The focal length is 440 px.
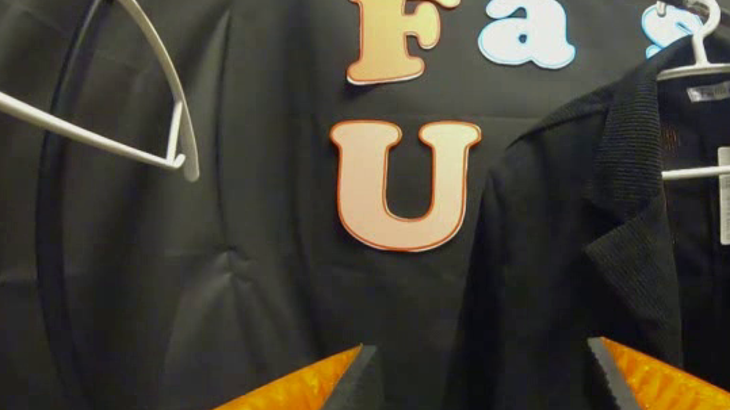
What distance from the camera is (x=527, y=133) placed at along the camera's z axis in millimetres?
350

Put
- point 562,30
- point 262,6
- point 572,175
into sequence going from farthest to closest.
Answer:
point 262,6 > point 562,30 > point 572,175

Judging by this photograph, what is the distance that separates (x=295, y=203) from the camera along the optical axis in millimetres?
1067

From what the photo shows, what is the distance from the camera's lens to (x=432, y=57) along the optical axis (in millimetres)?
960

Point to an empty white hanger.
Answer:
(37, 38)

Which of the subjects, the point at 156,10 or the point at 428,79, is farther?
the point at 428,79

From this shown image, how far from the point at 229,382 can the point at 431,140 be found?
798 millimetres

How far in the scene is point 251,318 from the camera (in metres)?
1.004

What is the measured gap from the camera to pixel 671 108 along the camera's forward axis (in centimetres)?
28.6

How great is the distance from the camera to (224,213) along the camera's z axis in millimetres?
1021

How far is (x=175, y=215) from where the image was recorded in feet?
2.944

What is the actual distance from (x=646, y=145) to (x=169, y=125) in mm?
903

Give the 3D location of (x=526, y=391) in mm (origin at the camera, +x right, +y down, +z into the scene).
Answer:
(120, 180, 310)

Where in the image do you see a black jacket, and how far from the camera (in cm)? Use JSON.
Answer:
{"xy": [646, 253], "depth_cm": 25.6}

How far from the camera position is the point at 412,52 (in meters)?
0.971

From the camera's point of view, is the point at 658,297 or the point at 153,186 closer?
the point at 658,297

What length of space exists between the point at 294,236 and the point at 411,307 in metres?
0.342

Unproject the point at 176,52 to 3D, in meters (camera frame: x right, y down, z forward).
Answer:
(-0.456, -0.368, 0.878)

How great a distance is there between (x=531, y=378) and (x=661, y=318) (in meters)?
0.118
